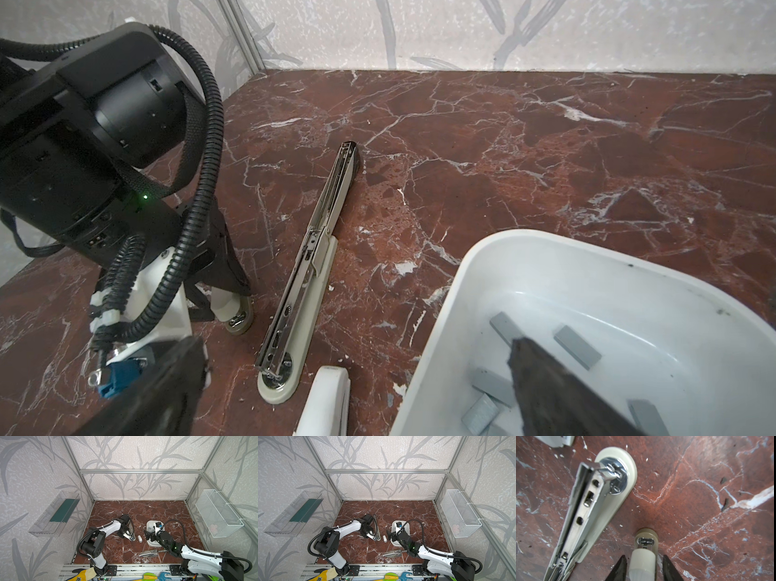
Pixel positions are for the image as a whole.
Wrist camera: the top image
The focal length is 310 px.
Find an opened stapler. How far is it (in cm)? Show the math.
Position in the image: (304, 278)
Edge pixels: (267, 402), (353, 142)
Size in the image = √((353 − 267)² + (402 − 142)²) = 274 px
Real size ≈ 28.4 cm
Distance from the camera = focal length × real size / size in the image = 310 × 28.4 / 274 = 32.1 cm
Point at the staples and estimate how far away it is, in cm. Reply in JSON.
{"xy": [577, 347], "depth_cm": 22.5}
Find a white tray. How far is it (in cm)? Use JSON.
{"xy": [543, 264], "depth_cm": 23.7}
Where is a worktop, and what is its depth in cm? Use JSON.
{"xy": [543, 145], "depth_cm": 37.5}
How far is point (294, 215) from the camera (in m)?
0.402
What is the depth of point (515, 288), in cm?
25.9
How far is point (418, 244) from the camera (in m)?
0.326
